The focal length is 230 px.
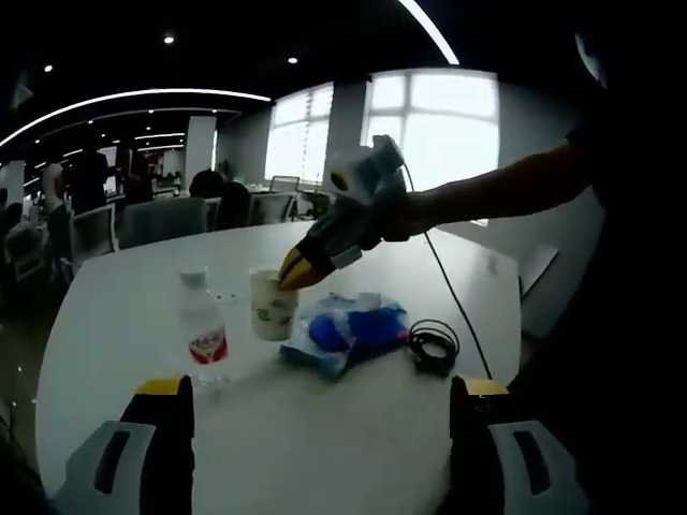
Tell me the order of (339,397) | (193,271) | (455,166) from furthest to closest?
(455,166)
(339,397)
(193,271)

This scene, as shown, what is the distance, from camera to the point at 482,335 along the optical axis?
1.335ft

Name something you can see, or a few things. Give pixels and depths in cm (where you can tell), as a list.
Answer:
- coiled black cable [433, 344]
- clear water bottle [205, 338]
- white paper cup [271, 308]: 27.2 cm
- round white table [128, 312]

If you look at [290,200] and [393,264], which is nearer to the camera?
[393,264]

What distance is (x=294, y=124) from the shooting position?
11.034 ft

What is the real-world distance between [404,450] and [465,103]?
262.3cm

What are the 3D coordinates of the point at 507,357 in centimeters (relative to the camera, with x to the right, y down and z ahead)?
(34.3, 17.7, 33.7)

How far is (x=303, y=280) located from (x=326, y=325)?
15.8 cm

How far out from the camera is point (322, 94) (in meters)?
2.791

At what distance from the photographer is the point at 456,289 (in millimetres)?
599

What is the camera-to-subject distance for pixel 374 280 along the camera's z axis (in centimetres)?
60.7

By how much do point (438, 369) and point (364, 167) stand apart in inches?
12.78

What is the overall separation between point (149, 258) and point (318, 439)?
814 mm

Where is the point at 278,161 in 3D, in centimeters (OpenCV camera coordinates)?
(-110.0, -205.3, 386.2)

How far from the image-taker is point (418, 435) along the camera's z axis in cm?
22.1

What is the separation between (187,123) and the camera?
11.854ft

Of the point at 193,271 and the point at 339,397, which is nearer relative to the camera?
the point at 193,271

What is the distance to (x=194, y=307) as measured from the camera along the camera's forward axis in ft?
0.690
